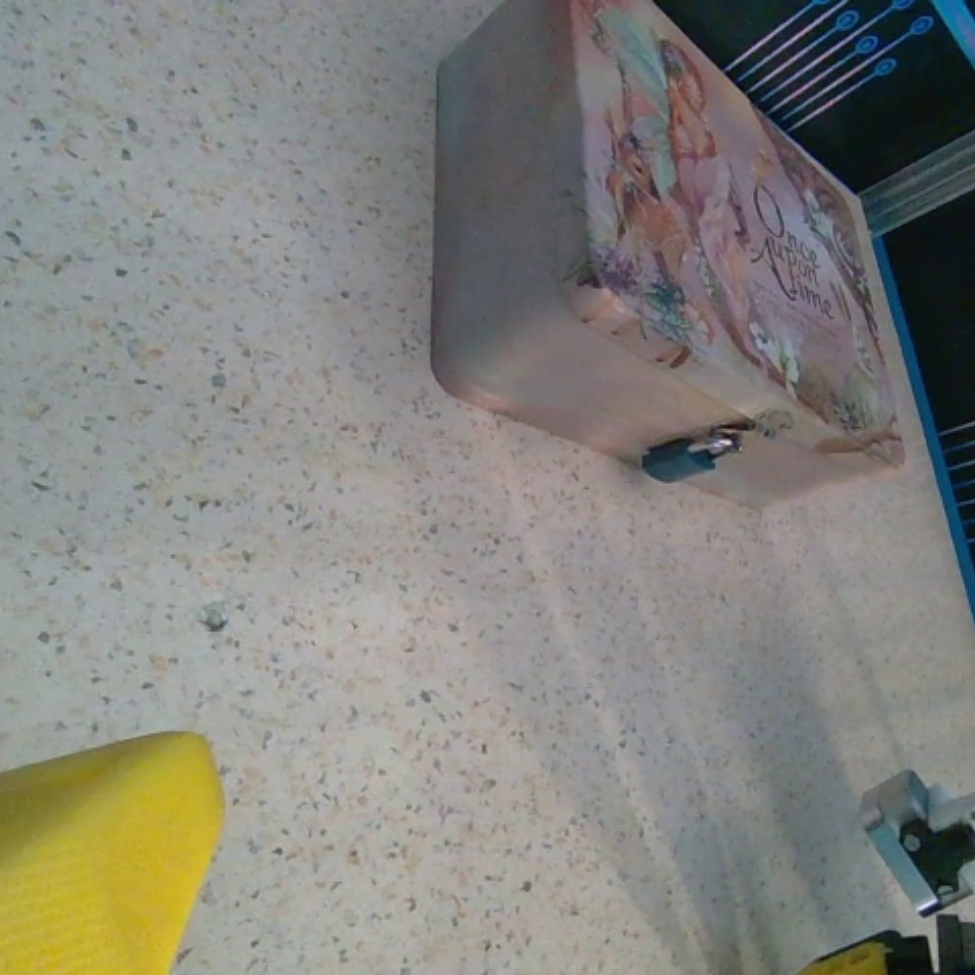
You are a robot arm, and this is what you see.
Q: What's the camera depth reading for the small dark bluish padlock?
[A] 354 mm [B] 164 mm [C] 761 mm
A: A
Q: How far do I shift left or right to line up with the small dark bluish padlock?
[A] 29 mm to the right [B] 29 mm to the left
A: A
